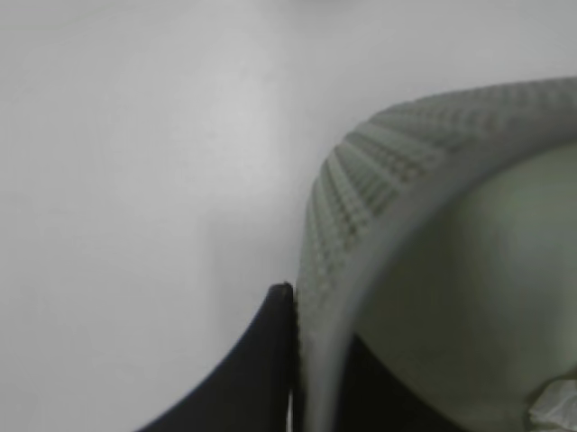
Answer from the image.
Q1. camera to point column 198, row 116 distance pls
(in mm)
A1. The camera is 221 millimetres from point column 198, row 116.

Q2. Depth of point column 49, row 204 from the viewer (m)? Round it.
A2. Estimated at 0.23 metres.

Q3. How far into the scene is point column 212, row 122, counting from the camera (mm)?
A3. It's roughly 221 millimetres from the lens.

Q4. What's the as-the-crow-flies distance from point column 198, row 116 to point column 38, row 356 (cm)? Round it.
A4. Estimated: 16 centimetres.

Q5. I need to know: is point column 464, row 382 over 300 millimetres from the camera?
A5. No

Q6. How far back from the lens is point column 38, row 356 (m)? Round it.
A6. 0.25 metres from the camera.

